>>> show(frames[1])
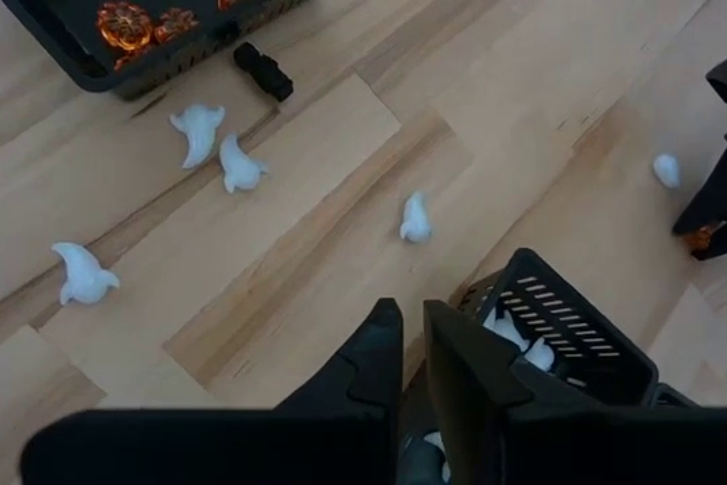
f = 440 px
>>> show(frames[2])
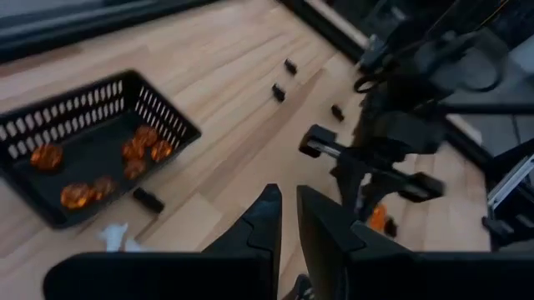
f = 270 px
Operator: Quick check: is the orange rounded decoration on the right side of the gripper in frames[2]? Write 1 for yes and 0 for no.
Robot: 0
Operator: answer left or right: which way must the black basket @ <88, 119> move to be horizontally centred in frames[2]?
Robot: right
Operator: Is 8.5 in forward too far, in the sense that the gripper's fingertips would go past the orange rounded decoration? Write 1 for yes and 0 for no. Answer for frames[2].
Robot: 1
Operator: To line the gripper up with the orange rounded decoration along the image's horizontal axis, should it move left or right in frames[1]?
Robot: left
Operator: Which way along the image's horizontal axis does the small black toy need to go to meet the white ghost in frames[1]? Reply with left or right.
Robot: left
